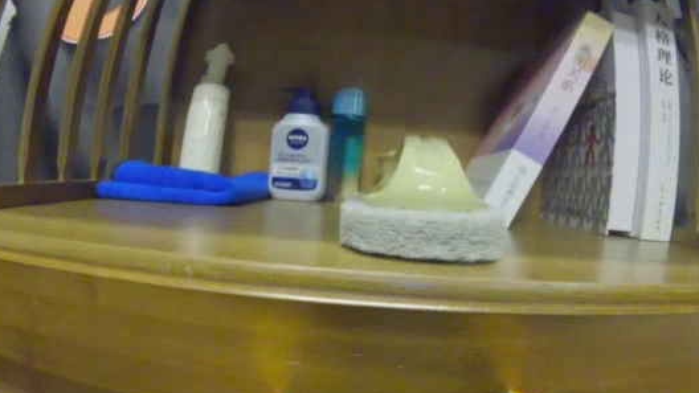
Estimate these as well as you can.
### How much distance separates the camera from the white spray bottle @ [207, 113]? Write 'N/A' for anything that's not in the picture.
44.3 centimetres

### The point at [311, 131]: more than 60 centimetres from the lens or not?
No

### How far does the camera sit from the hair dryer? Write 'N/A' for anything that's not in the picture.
N/A

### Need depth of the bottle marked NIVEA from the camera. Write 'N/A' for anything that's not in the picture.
44.3 centimetres

